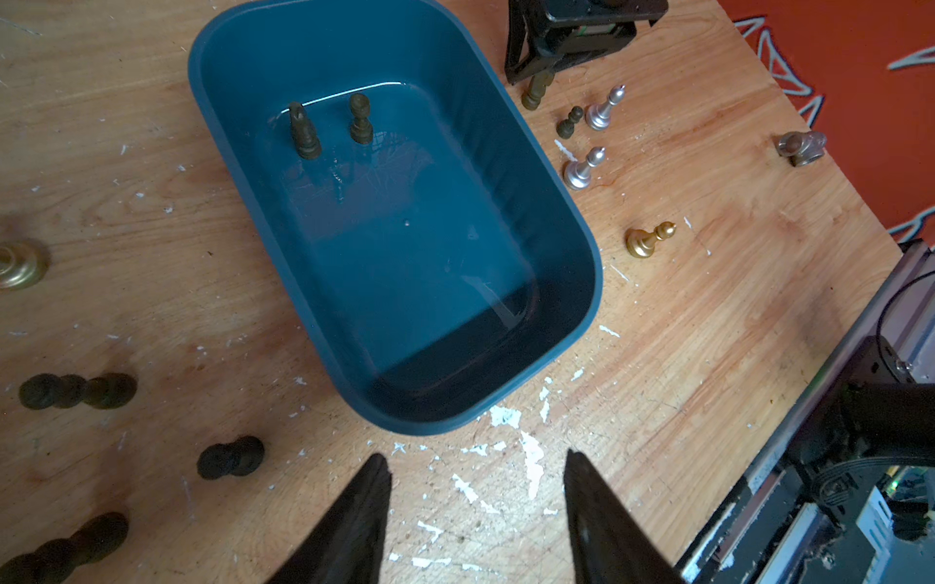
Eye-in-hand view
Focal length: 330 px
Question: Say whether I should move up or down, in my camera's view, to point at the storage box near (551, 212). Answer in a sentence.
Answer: To line up on the storage box near (551, 212), the camera view shows the gripper should go up.

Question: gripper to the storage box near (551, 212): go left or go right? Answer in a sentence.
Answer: To line up with the storage box near (551, 212), the gripper must shift right.

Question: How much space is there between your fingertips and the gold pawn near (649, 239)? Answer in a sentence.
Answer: Right now, the gold pawn near (649, 239) is 251 mm from the gripper tips.

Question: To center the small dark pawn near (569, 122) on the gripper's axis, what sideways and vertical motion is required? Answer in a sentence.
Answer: In gripper coordinates, pointing the fingers straight at the small dark pawn near (569, 122) calls for a shift of 87 mm right and 76 mm up.

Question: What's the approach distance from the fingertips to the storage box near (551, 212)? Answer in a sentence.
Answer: Along where the gripper points, the separation between its tips and the storage box near (551, 212) is 150 mm.

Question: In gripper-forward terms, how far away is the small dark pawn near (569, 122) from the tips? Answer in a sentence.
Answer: In the gripper's forward direction, the gap from the tips to the small dark pawn near (569, 122) measures 259 mm.

